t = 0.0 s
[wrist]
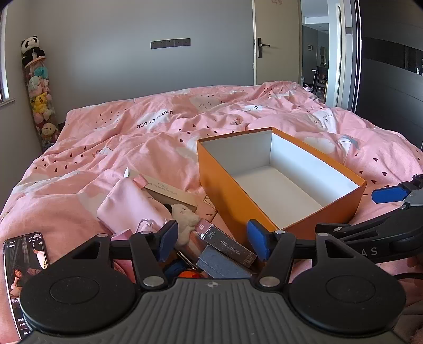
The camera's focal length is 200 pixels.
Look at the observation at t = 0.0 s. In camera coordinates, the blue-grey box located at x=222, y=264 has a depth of 23.5 centimetres.
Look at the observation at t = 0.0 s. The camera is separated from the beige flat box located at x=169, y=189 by 39.1 centimetres.
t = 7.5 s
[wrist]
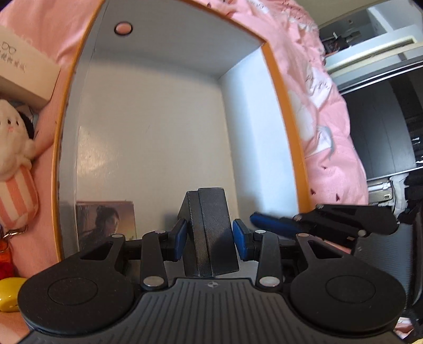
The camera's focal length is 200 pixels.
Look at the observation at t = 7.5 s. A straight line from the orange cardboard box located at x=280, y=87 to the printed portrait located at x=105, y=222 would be 24.1 centimetres long.
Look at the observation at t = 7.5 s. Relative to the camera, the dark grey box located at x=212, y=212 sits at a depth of 14.6 centimetres.
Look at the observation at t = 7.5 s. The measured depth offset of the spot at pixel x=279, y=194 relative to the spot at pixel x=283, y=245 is 13.5 centimetres.
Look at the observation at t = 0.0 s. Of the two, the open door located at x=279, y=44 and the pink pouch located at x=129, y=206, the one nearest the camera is the pink pouch.
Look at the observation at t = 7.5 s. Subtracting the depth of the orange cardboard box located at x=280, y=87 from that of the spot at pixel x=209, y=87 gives 7.7 centimetres.
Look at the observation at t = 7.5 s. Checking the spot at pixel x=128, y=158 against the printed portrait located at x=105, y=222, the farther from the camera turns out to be the spot at pixel x=128, y=158.
